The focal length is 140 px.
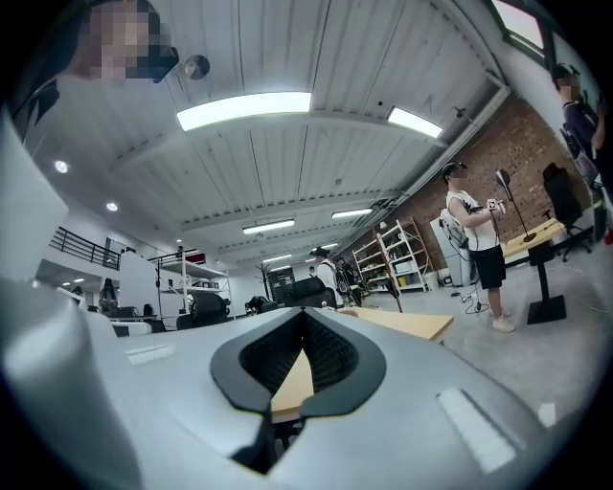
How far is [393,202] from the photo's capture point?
3244 mm

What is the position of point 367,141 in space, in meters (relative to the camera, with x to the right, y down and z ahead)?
(0.788, -1.390, 1.631)

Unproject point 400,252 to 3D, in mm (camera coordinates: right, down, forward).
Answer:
(2400, 212, 3402)

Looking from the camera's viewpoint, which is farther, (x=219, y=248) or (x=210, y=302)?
(x=219, y=248)

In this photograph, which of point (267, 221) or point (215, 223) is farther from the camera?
point (267, 221)

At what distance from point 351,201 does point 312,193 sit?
864mm

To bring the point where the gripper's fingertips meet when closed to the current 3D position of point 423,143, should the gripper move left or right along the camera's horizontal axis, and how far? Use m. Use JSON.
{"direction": "right", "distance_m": 1.888}

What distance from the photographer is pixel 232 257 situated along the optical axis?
13.726 ft

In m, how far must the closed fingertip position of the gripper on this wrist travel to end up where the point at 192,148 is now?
1.90

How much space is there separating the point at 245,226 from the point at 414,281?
14.217ft

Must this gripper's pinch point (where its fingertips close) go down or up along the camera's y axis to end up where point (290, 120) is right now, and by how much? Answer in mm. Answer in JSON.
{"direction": "up", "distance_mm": 1171}

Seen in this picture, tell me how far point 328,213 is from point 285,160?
193.2 centimetres

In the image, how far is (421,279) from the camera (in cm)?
259.0

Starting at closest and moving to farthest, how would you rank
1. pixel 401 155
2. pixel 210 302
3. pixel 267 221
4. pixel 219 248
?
pixel 210 302, pixel 401 155, pixel 267 221, pixel 219 248

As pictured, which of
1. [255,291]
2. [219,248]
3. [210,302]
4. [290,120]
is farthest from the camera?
[255,291]

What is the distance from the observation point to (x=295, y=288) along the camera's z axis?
114.9 cm

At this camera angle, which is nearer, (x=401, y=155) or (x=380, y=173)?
(x=401, y=155)

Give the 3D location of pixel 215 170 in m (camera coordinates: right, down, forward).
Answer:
(-1.157, -0.906, 1.490)

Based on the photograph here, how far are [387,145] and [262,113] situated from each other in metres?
1.82

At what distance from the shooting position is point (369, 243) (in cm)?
414.7

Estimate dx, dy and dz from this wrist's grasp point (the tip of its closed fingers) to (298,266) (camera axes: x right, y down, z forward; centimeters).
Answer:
(-34.2, 69.7, 464.9)

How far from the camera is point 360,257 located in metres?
4.60

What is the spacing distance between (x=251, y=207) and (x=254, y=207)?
5.1cm

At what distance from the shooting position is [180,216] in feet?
6.60

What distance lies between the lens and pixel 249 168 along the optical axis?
1653 millimetres

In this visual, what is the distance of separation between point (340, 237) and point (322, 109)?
3.76 m

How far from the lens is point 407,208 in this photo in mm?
3180
